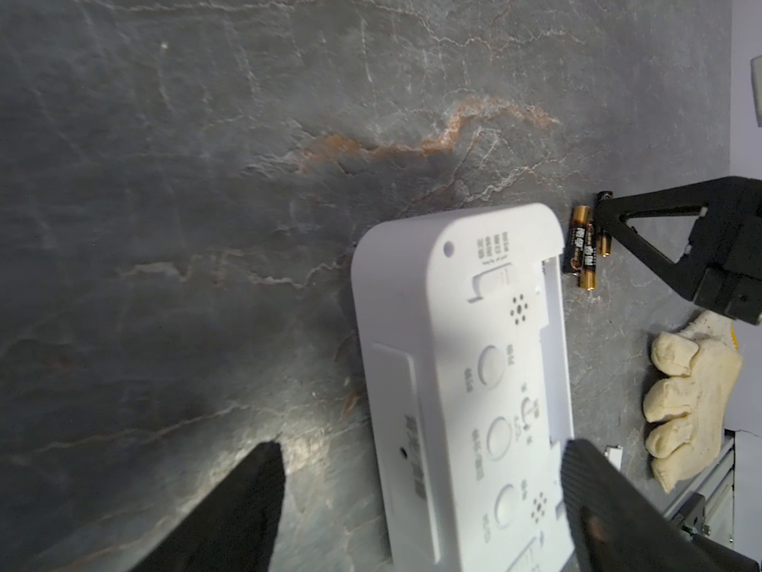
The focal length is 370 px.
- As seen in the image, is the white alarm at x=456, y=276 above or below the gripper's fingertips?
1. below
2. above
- 2.
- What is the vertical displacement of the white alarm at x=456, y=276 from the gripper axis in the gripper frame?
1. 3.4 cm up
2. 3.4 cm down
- 1.
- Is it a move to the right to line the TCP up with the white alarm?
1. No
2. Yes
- 2.
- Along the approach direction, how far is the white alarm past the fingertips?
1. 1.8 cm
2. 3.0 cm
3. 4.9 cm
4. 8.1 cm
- 2.
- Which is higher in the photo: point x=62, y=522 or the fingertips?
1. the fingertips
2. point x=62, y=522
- 1.
